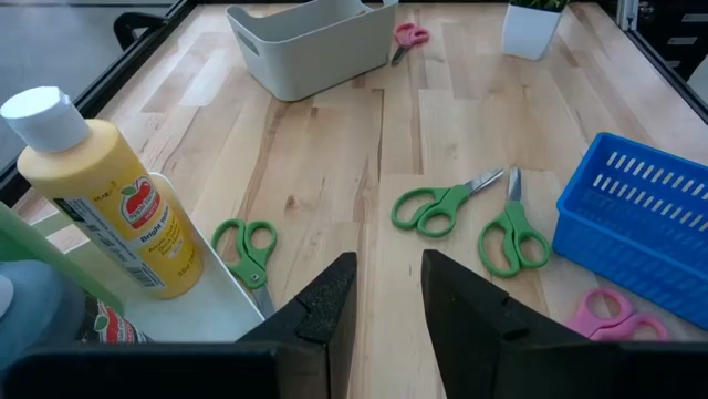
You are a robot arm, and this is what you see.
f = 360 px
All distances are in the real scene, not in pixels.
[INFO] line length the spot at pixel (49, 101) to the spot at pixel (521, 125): 41.2 cm.
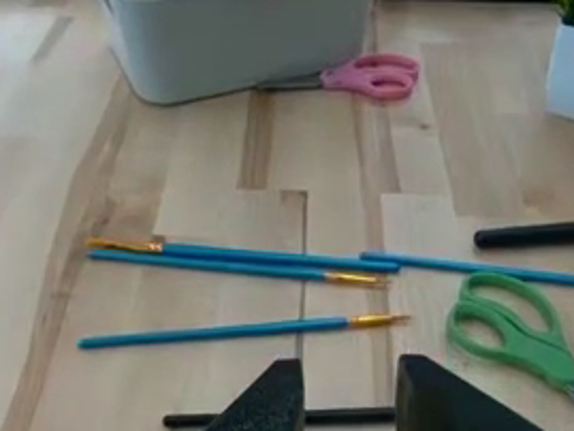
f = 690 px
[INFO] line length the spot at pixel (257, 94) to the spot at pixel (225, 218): 13.8 cm.
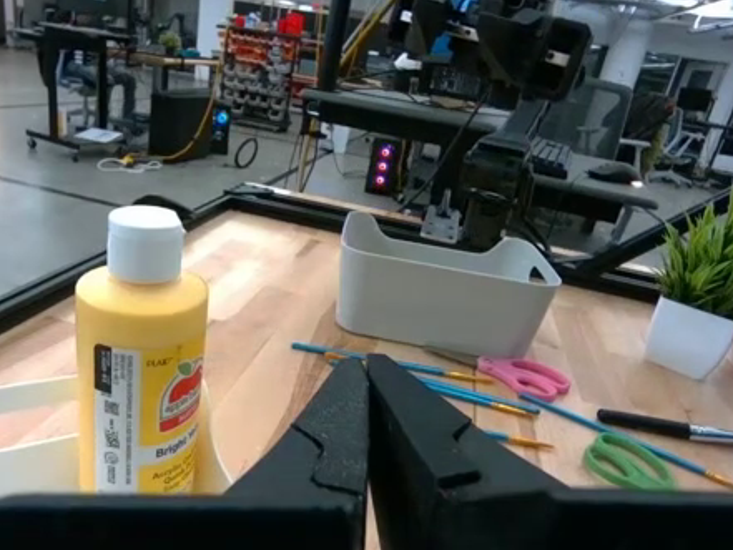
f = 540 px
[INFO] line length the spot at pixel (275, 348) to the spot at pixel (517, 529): 41.6 cm.
